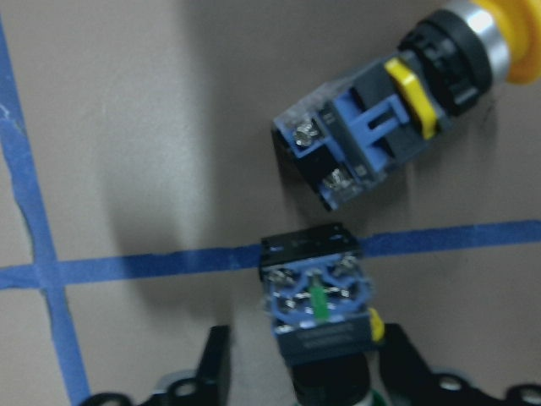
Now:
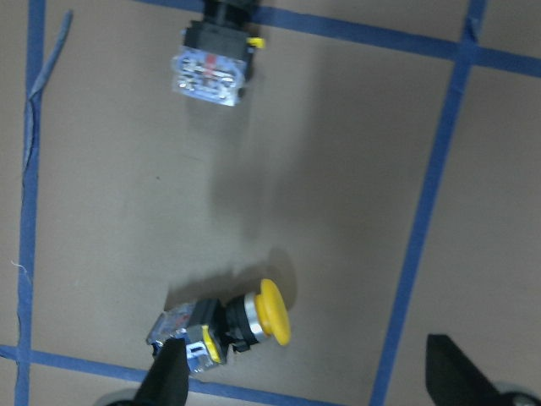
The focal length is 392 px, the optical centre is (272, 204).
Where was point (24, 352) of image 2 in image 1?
[48, 269]
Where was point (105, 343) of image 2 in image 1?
[184, 214]
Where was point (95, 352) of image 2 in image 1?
[172, 234]
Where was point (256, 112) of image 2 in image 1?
out of view
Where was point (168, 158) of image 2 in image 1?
out of view
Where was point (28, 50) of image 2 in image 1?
out of view
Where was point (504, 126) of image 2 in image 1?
out of view
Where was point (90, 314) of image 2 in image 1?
[144, 165]
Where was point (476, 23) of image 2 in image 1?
out of view
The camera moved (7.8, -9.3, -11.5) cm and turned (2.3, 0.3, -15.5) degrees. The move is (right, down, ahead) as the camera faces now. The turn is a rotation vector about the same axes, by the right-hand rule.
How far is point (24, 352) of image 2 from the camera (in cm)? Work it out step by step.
In image 1: (48, 269)
Lens distortion: small
With the camera's turn undone = (48, 269) rotated by (-2.3, -0.3, 15.5) degrees = (33, 222)
Shift in y = 222 - 352 = -130 px
Pixels from centre = 222 - 204 = 18 px
Depth = (focal length * move down - pixels from centre * move ahead) / shift = (392 * (-9.3) - 18 * (-11.5)) / (-130) = (-3645.6 - (-207)) / (-130) = -3438.6 / (-130) = 26.5 cm
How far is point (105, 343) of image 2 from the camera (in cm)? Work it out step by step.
In image 1: (184, 214)
Lens distortion: small
With the camera's turn undone = (184, 214) rotated by (-2.3, -0.3, 15.5) degrees = (180, 205)
Shift in y = 205 - 343 = -138 px
Pixels from centre = 205 - 204 = 1 px
Depth = (focal length * move down - pixels from centre * move ahead) / shift = (392 * (-9.3) - 1 * (-11.5)) / (-138) = (-3645.6 - (-11.5)) / (-138) = -3634.1 / (-138) = 26.3 cm
